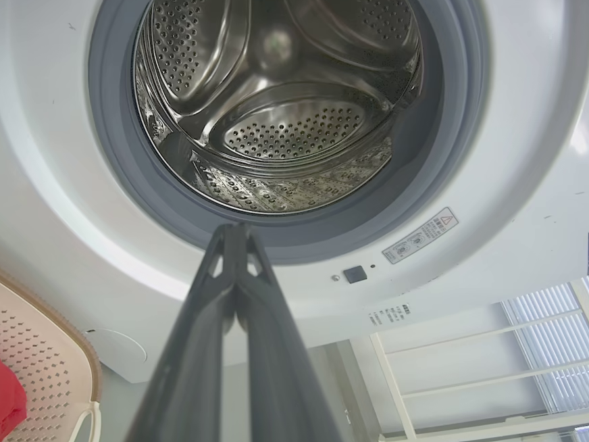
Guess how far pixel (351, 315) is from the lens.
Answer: Roughly 43.6 cm.
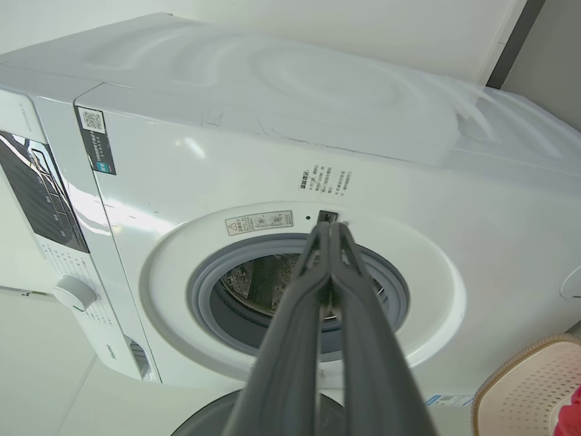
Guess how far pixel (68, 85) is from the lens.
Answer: Roughly 29.2 cm.
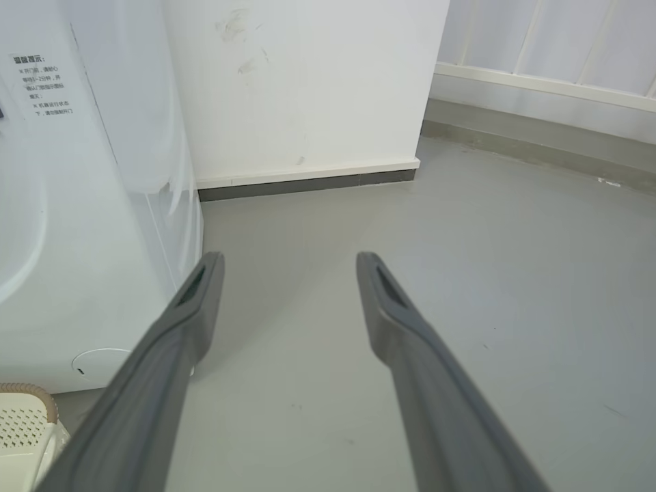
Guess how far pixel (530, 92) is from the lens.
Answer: Roughly 139.7 cm.
